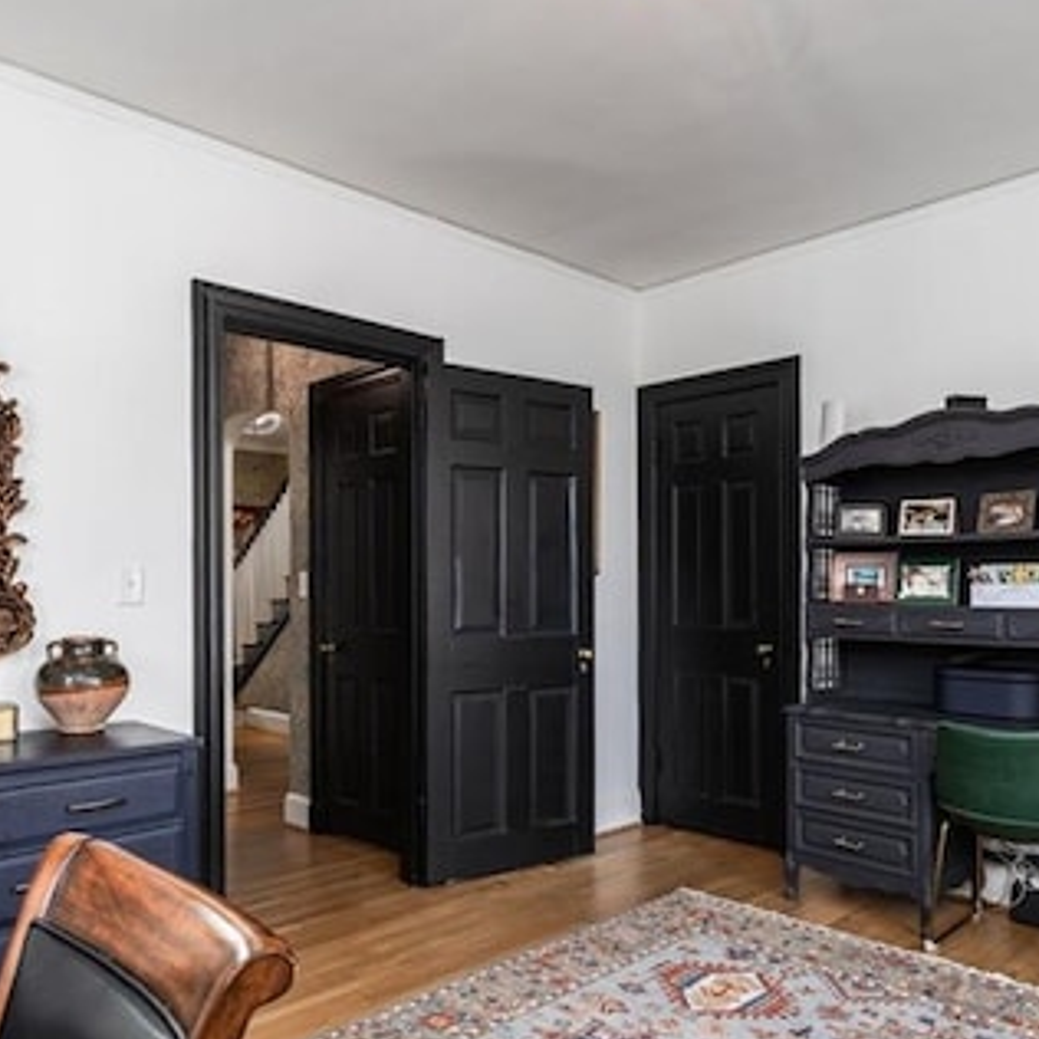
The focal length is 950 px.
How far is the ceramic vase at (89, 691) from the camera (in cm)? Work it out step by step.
Edge pixels: (82, 635), (82, 735)
Actual span ~ 29.9 cm
Apparent span = 735 - 635 = 100 px
Depth = focal length * actual span / apparent span = 950 * 29.9 / 100 = 284.1 cm
